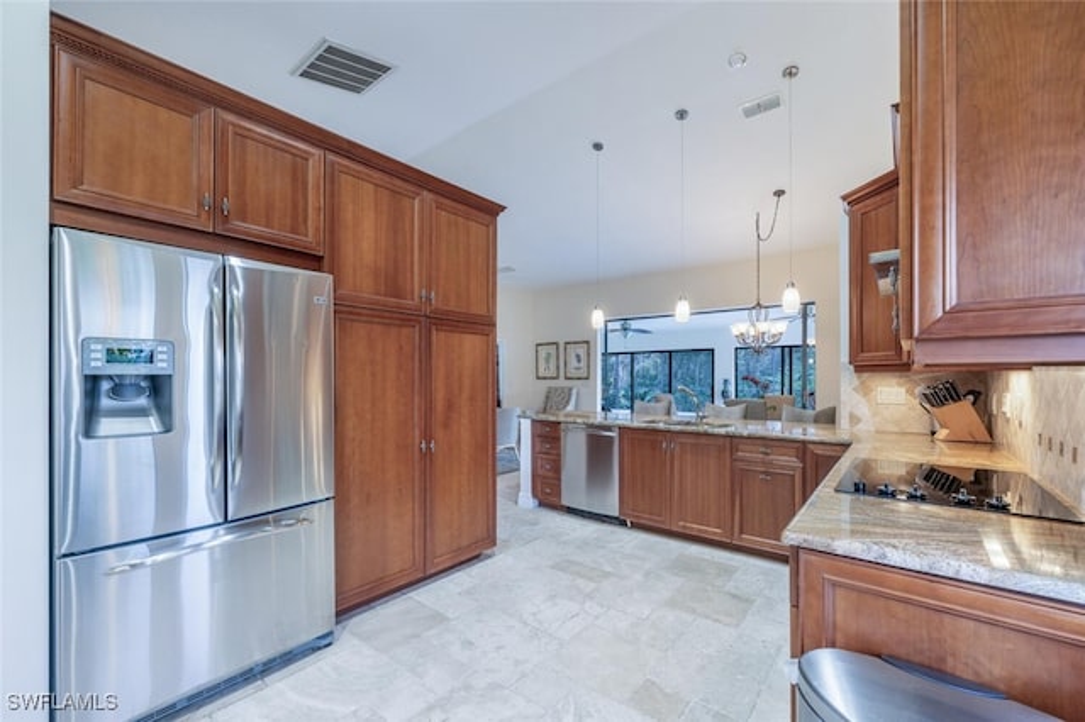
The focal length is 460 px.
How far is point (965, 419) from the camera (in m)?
2.688
